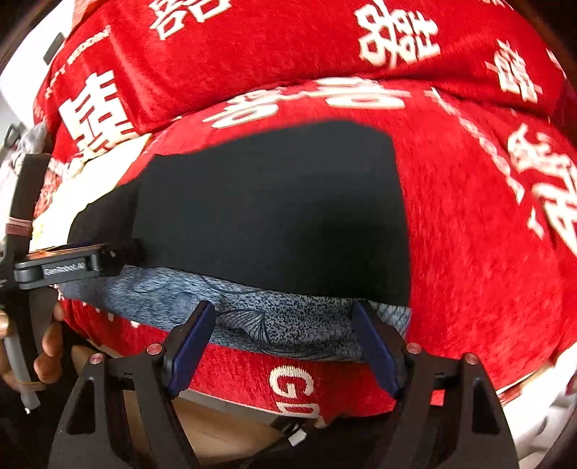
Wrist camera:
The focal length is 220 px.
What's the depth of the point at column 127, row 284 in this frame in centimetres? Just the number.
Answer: 17.0
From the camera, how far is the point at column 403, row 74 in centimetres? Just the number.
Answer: 29.0
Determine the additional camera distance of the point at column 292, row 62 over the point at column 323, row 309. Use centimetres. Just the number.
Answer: 20.3
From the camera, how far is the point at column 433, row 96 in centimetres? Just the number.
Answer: 26.3
